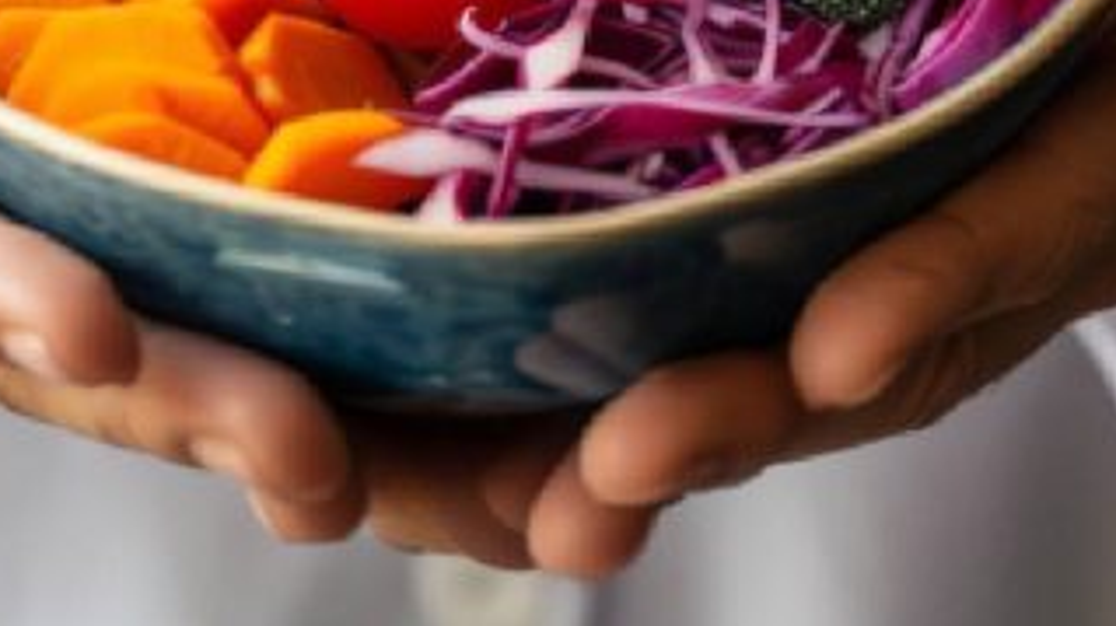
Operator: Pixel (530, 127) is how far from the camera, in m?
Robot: ~0.538 m
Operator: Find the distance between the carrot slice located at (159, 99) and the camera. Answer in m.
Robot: ~0.535 m
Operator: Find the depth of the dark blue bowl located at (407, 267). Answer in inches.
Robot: ~19.6 in
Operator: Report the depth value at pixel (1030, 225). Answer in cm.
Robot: ~52.9 cm
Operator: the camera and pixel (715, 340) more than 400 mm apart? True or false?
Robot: true
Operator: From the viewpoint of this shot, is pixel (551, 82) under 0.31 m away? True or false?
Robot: false
